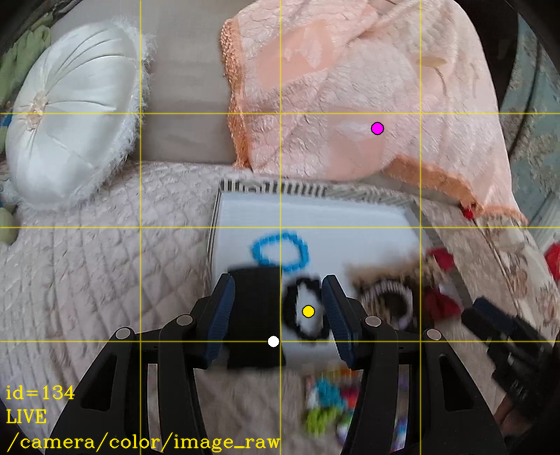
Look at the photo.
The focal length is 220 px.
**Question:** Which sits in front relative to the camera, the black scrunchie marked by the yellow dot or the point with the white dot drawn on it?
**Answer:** the point with the white dot drawn on it

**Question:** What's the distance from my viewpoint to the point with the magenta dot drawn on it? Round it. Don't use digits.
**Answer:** thirty-two centimetres

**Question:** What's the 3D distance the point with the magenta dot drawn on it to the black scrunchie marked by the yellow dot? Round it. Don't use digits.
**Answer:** thirty-one centimetres

